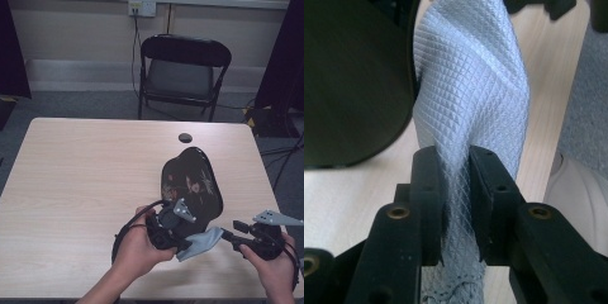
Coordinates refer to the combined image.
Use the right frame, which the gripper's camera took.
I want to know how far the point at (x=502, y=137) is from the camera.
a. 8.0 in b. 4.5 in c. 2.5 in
b.

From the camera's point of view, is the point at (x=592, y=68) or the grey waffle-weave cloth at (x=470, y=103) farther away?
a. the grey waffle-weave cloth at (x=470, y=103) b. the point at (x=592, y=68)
b.

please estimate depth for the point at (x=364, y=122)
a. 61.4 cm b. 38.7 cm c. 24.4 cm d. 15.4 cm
d.

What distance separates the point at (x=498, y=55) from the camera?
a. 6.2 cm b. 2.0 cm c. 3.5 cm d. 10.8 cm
d.

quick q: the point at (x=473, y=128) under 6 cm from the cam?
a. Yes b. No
b.

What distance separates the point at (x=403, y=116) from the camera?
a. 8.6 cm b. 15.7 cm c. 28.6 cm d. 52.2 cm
b.

